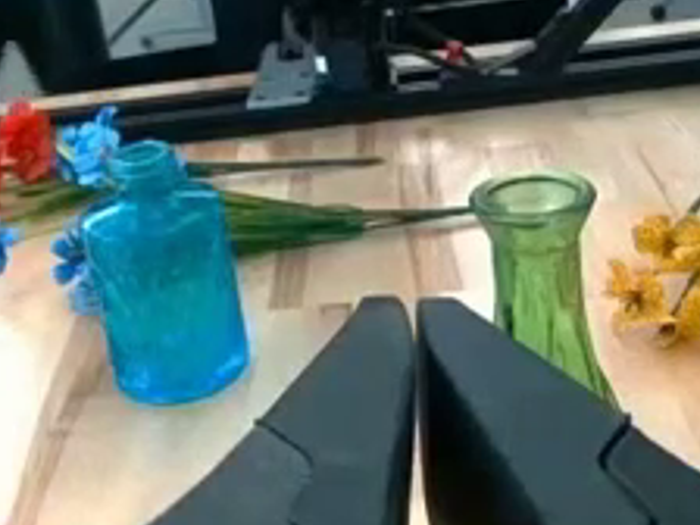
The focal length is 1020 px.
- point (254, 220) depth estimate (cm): 58
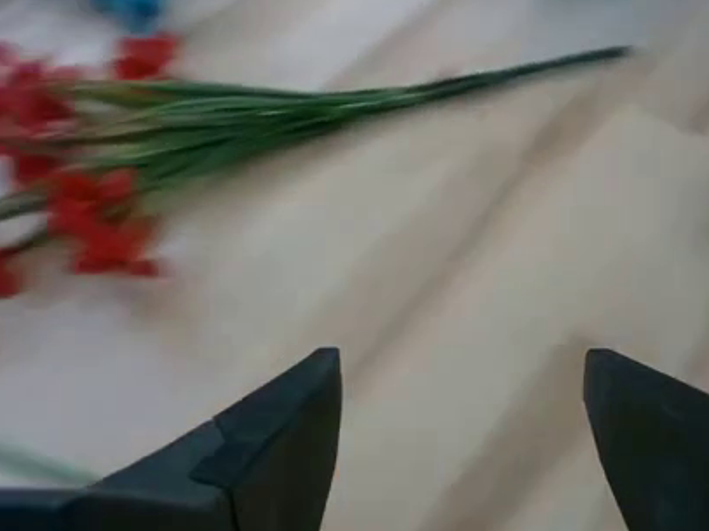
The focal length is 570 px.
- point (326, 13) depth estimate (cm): 34
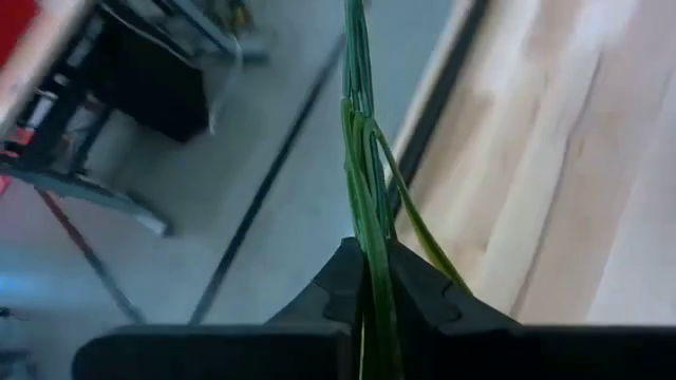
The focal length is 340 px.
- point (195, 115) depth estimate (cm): 212
